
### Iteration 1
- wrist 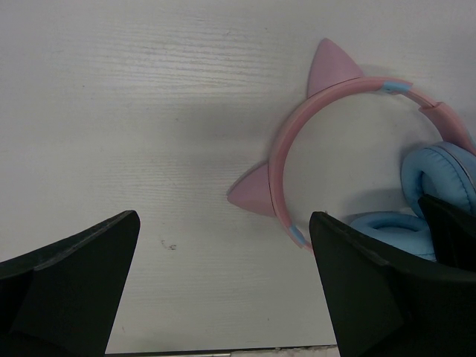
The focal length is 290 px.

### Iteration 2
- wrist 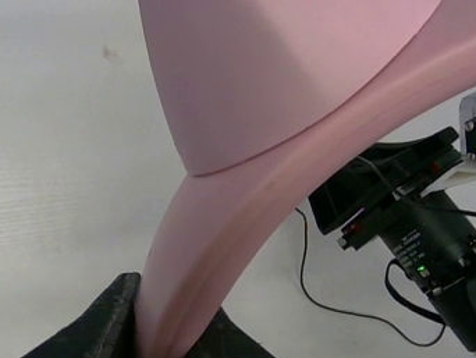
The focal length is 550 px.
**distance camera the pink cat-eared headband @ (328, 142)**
0.086 m.

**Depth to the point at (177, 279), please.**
0.097 m.

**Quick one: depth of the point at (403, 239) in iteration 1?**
0.247 m.

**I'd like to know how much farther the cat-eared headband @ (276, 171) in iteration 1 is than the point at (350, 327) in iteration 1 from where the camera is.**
0.170 m.

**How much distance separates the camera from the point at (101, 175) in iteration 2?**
0.539 m.

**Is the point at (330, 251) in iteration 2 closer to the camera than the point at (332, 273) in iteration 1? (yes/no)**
No.

